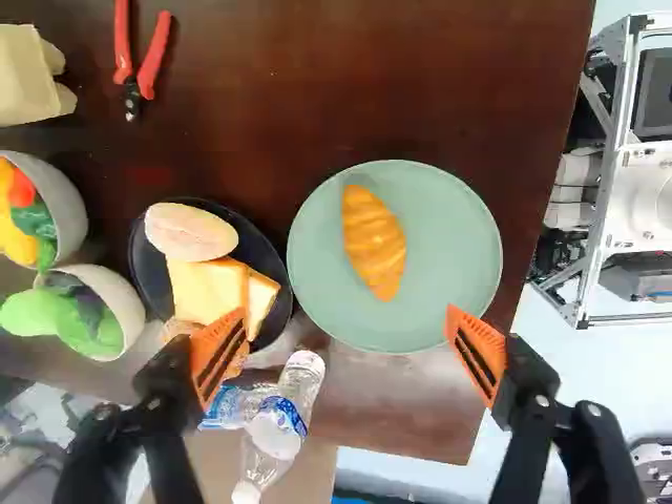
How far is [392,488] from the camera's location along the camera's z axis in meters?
1.788

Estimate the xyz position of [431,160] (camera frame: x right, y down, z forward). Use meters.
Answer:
(0.090, -0.109, 0.268)

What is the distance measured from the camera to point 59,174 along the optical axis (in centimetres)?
32.6

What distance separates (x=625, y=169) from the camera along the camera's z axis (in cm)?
39.4

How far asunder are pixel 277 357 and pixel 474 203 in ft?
1.210

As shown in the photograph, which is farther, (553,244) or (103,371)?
(553,244)

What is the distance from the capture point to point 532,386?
10.9 cm

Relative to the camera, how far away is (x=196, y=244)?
29.7 cm

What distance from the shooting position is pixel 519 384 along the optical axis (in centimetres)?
11.1

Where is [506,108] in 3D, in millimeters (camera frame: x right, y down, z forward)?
(154, -147, 239)

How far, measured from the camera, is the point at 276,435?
0.286 meters

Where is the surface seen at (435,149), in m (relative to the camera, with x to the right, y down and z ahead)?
(0.093, -0.118, 0.263)

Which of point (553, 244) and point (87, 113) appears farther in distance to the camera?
point (553, 244)

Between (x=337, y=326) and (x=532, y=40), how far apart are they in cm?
36.6

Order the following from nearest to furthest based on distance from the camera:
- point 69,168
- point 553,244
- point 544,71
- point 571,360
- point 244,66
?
point 544,71 → point 244,66 → point 69,168 → point 553,244 → point 571,360

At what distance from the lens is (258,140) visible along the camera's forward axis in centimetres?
29.1

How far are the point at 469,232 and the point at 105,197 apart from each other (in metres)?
0.493

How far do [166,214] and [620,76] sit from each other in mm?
673

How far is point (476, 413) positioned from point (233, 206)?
0.474 meters

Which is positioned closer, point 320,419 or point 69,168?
point 69,168

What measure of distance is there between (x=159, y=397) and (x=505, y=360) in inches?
6.17

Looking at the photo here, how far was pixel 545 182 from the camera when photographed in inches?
10.12

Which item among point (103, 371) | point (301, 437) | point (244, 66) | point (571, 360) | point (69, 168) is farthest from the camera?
point (571, 360)
